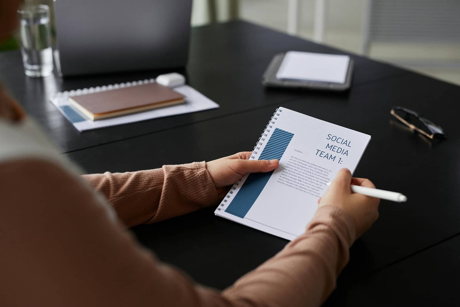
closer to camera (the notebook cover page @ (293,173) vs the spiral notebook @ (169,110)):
notebook cover page
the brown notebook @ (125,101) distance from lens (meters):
1.47
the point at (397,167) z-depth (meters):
1.25
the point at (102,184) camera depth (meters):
1.11
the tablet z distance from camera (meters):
1.57
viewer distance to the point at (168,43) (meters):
1.68
